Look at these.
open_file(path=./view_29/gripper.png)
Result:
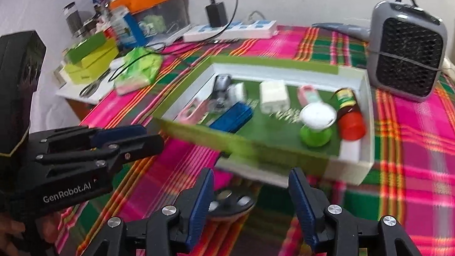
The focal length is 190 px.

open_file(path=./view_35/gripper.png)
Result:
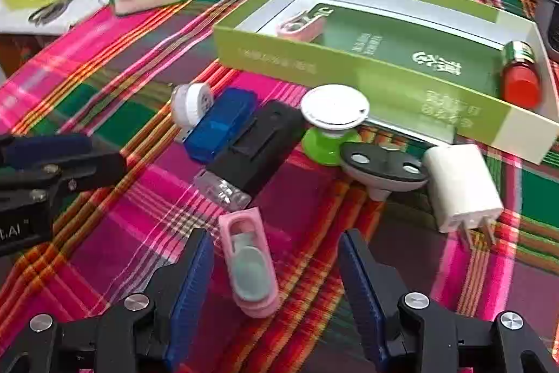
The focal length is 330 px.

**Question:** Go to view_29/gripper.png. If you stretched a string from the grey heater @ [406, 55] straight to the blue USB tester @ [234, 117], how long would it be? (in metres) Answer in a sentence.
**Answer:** As the crow flies, the grey heater @ [406, 55] to the blue USB tester @ [234, 117] is 0.234 metres.

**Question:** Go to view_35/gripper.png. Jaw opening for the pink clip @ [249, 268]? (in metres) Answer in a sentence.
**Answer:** The estimated width of the pink clip @ [249, 268] is 0.019 metres.

